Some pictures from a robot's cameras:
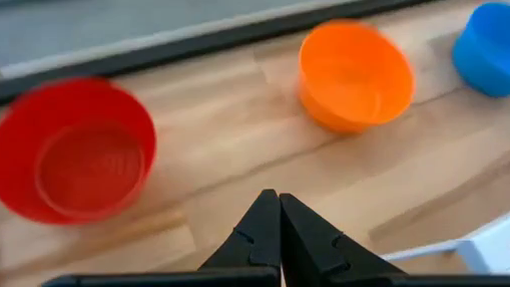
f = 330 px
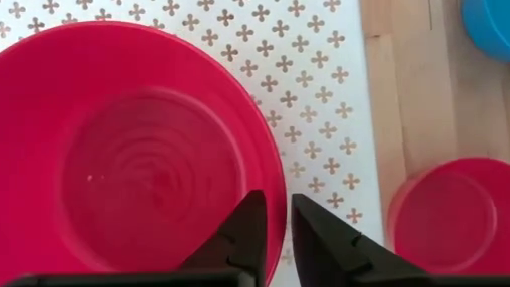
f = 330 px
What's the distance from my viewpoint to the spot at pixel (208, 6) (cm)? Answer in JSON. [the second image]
{"estimate_cm": 14.7}
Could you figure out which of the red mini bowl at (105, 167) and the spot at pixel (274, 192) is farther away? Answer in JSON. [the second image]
{"estimate": "red mini bowl at (105, 167)"}
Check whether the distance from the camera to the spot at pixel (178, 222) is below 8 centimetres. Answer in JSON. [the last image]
{"estimate": false}
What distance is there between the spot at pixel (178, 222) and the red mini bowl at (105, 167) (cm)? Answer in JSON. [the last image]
{"estimate_cm": 4.1}
